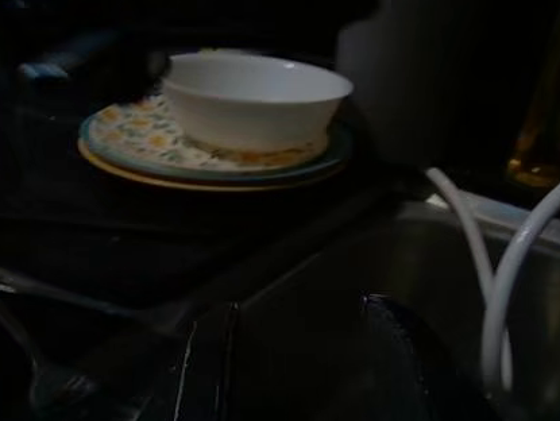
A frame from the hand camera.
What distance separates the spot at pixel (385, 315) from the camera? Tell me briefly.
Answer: 3.9 inches.
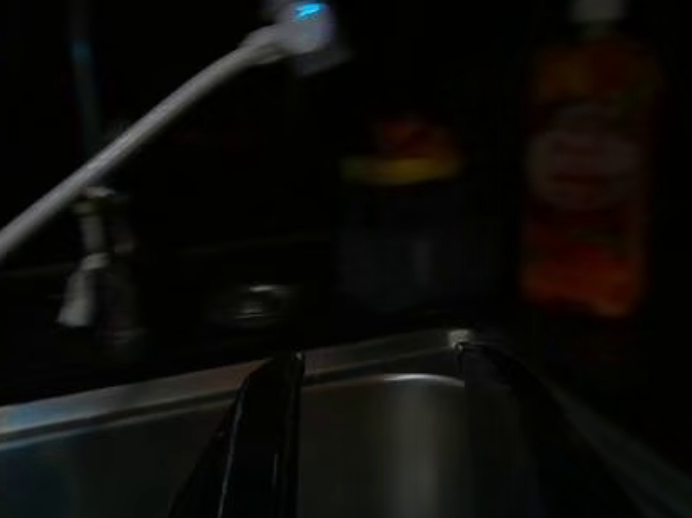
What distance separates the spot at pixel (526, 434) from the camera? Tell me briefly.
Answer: 3.2 inches.
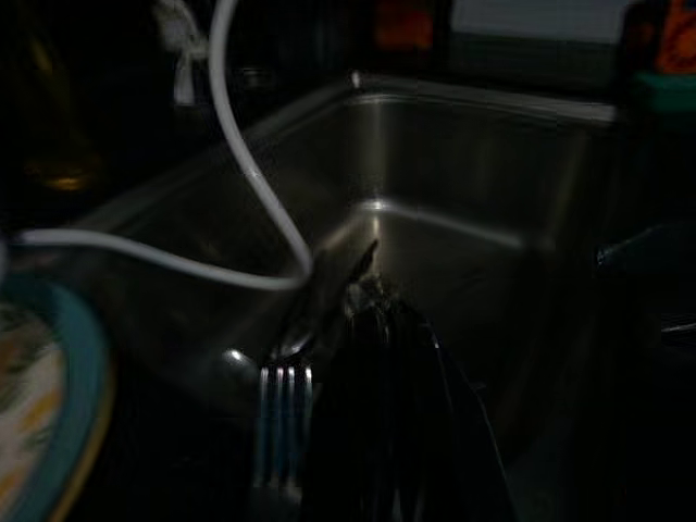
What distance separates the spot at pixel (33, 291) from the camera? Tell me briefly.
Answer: 9.0 inches.
